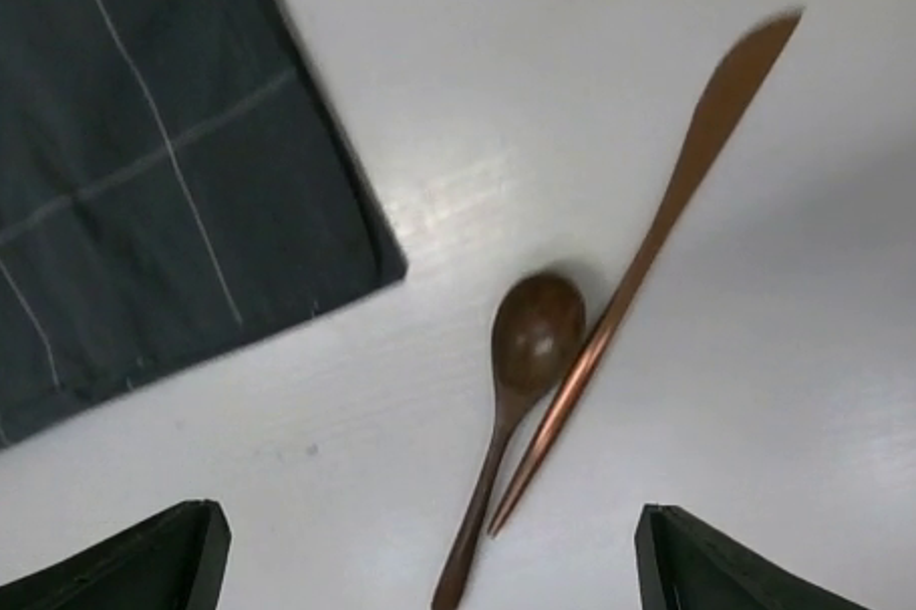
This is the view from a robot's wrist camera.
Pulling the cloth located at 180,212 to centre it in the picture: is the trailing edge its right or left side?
left
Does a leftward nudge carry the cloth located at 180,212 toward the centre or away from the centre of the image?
away from the centre
